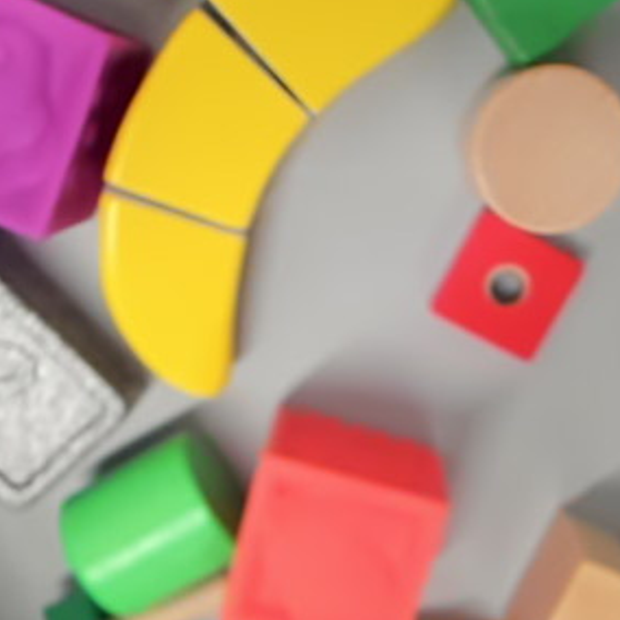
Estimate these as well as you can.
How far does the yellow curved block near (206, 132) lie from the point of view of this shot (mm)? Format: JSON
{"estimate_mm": 297}
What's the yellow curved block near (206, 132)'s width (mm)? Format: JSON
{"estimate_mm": 40}
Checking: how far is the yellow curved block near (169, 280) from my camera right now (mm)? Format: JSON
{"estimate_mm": 312}
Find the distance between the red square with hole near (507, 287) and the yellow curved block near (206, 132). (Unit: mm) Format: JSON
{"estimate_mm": 103}
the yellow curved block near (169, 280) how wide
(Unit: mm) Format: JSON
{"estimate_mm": 38}
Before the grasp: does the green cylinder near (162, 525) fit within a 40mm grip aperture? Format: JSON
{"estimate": false}
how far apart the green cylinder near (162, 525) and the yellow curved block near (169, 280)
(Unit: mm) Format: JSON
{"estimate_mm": 71}
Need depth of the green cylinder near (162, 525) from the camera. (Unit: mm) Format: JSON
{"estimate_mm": 322}
